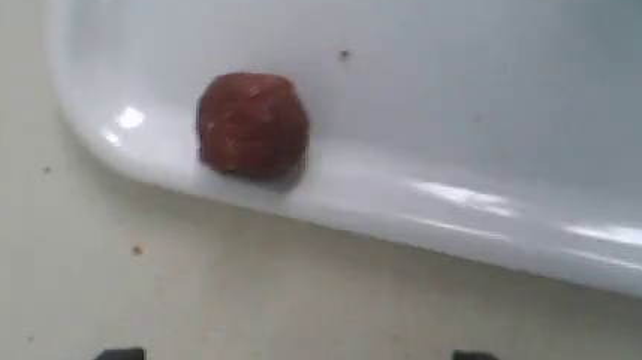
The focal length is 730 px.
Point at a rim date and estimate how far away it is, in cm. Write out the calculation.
Location: (250, 124)
Opposite edges: (196, 116), (308, 136)
Span in the image = √((308 − 196)² + (136 − 116)²) = 114 px
Real span ≈ 2.7 cm
Distance from the camera = focal length × real span ÷ span in the image = 730 × 2.7 ÷ 114 = 17.3 cm
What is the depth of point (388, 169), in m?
0.184
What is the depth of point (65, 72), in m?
0.199
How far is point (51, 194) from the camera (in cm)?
22.0
